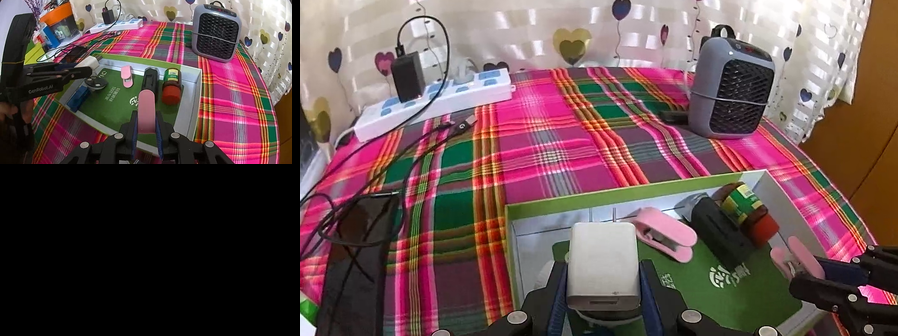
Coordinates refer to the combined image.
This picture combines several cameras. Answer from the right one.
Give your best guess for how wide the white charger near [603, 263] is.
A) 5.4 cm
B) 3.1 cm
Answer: B) 3.1 cm
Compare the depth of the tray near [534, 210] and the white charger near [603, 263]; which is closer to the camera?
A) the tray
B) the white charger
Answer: B) the white charger
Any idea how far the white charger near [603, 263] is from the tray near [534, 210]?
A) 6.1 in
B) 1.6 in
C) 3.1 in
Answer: C) 3.1 in
